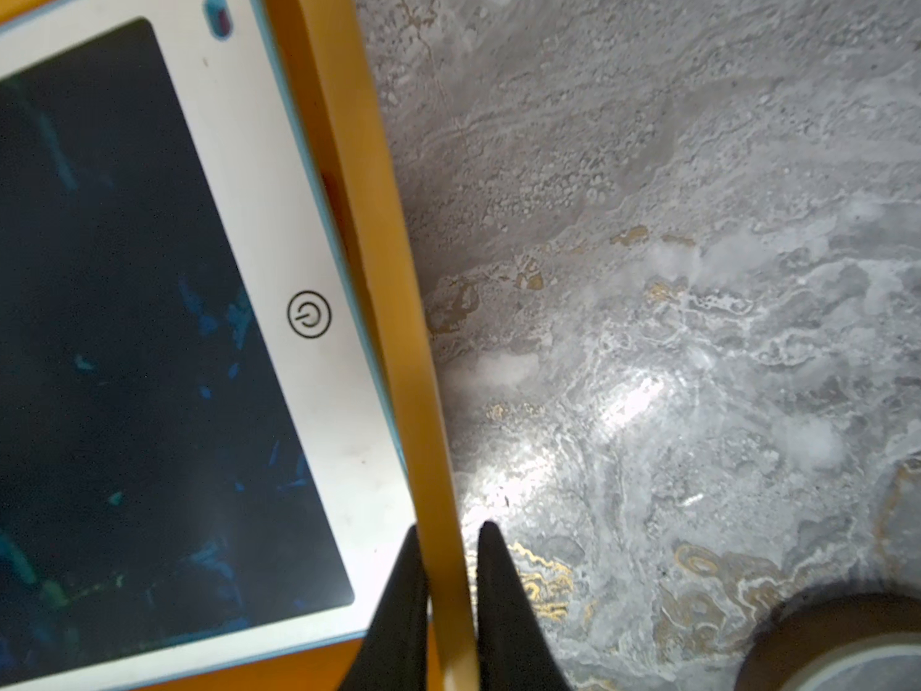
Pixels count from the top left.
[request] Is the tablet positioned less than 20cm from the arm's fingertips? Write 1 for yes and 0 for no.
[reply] 1
